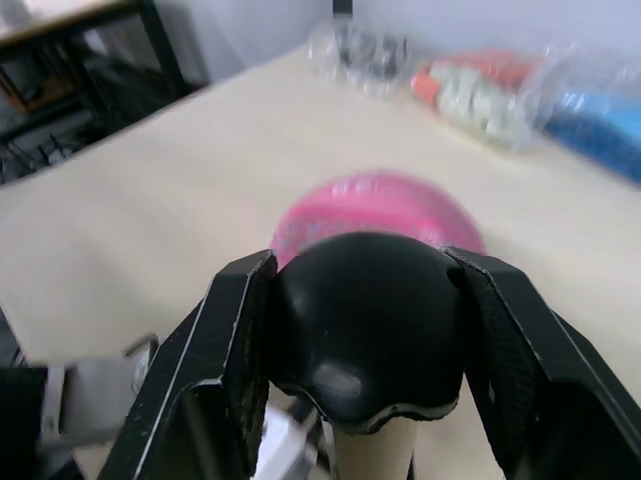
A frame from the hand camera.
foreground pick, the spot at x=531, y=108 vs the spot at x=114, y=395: spot at x=114, y=395
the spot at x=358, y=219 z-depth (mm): 277
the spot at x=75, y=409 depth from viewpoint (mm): 269
